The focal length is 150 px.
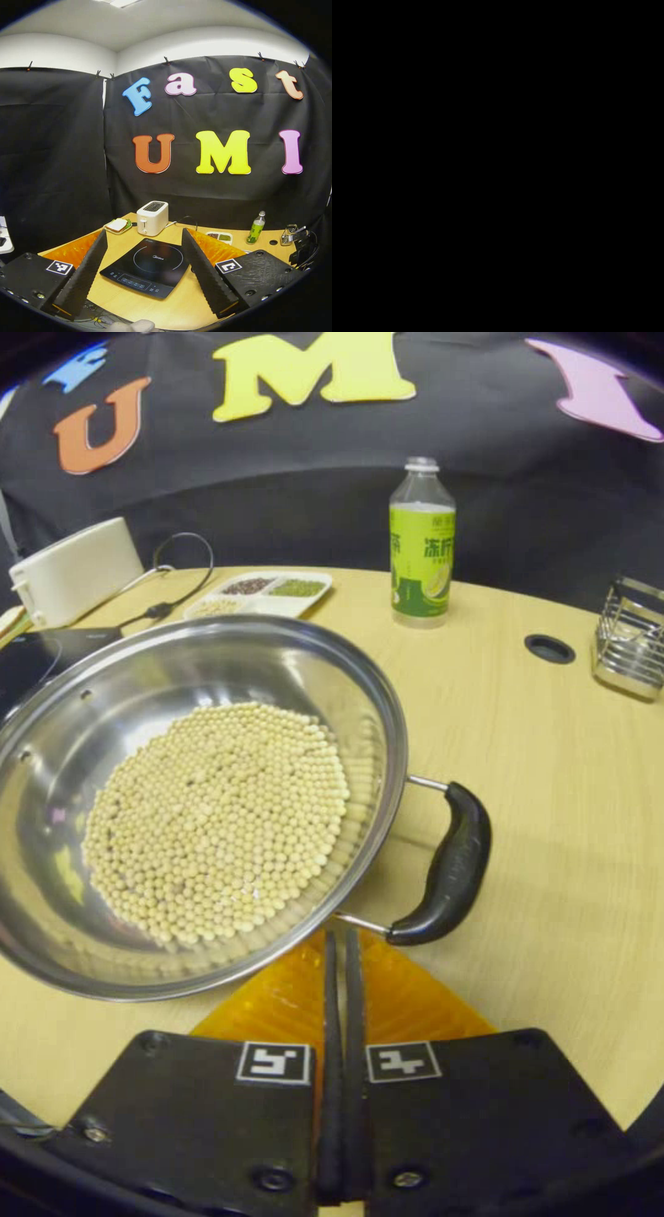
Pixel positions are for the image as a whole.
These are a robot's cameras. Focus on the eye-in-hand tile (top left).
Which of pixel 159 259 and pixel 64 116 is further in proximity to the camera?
pixel 64 116

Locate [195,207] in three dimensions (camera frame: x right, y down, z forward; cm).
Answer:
(21.0, 31.9, 96.6)

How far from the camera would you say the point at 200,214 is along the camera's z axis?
3.132ft

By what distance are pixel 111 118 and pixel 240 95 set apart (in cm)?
104.8

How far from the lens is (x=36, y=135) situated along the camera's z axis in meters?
0.692

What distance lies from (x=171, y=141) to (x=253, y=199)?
0.703 m

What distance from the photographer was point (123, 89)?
110.3 centimetres

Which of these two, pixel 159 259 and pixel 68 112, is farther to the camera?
pixel 68 112

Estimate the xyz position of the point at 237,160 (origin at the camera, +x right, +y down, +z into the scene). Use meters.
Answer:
(0.450, -0.035, 0.852)

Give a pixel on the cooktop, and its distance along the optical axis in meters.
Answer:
(148, 272), 0.402 meters

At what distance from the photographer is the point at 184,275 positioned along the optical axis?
1.318 ft

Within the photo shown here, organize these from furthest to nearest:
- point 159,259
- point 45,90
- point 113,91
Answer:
1. point 113,91
2. point 45,90
3. point 159,259

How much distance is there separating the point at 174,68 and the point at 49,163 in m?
1.227

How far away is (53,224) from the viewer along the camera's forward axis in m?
0.767

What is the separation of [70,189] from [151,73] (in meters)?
1.226

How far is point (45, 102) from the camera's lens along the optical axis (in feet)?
2.339

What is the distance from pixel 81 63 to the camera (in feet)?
3.225

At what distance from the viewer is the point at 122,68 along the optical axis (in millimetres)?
1276
